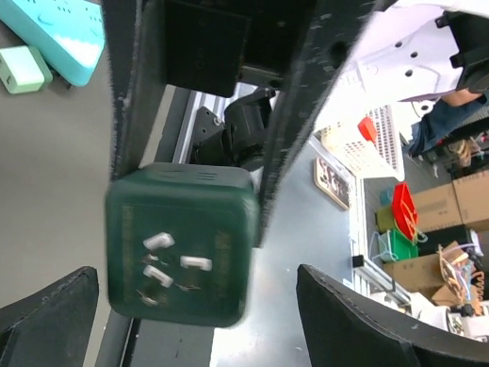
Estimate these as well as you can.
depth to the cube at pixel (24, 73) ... 38.0 centimetres
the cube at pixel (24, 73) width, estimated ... 4.8 centimetres
